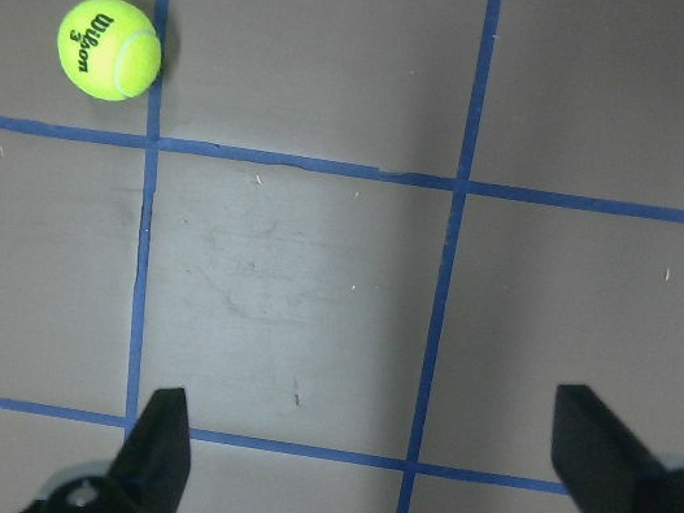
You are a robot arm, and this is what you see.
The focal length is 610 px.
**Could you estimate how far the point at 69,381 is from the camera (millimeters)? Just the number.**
501

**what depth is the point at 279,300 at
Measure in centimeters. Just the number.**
48.2

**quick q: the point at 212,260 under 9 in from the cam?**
no

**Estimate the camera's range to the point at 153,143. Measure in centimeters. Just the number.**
45.9

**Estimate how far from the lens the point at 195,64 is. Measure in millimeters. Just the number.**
446

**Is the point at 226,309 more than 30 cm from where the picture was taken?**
yes

